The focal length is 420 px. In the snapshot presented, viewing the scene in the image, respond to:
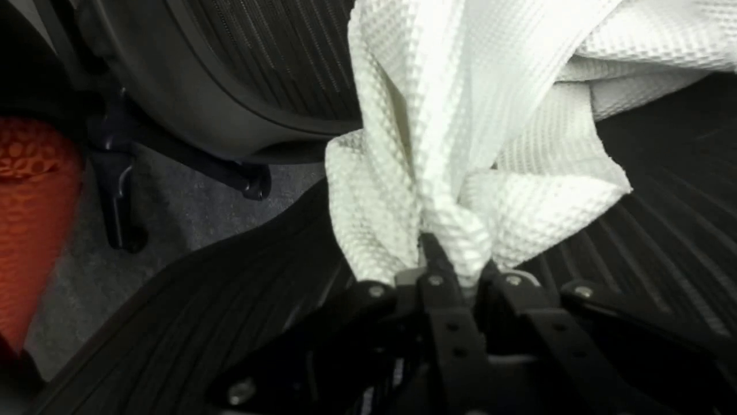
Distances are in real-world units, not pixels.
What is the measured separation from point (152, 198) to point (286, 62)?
2.430 feet

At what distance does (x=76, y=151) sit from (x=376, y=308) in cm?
42.3

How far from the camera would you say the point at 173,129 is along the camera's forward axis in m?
0.345

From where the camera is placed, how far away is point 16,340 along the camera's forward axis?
0.480m

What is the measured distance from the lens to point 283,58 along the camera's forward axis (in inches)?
13.58

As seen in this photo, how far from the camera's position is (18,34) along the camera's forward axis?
0.383 meters

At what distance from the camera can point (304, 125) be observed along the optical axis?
0.367m

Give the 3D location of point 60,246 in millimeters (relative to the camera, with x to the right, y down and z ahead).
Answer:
(-333, 41, 456)

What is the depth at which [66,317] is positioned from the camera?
112.2 cm

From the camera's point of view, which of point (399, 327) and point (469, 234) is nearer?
point (399, 327)

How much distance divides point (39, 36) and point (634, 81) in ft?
1.739

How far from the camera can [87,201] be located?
0.989 meters

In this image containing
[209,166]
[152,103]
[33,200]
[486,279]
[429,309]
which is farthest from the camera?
[209,166]

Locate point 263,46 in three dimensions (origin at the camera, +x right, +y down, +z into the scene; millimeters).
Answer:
(-86, -131, 342)

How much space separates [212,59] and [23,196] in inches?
8.57

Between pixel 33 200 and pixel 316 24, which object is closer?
pixel 316 24

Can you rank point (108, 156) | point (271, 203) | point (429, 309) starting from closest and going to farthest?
1. point (429, 309)
2. point (108, 156)
3. point (271, 203)

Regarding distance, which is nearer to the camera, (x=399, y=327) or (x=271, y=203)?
(x=399, y=327)

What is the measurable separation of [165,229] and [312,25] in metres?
0.777

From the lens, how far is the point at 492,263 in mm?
142

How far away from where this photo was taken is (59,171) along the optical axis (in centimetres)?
39.4

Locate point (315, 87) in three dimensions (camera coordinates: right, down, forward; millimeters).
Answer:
(-46, -103, 359)
